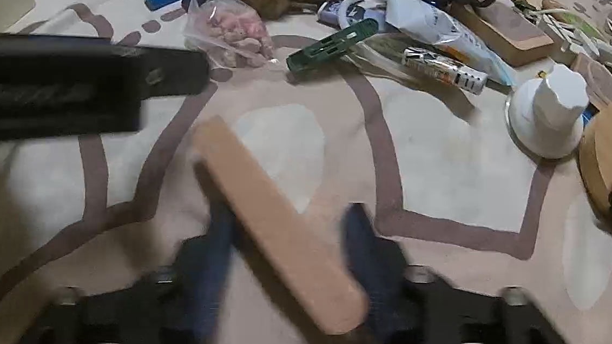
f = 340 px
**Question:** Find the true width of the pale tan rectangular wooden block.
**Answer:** 1.7 cm

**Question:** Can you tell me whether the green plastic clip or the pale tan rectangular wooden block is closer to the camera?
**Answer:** The pale tan rectangular wooden block

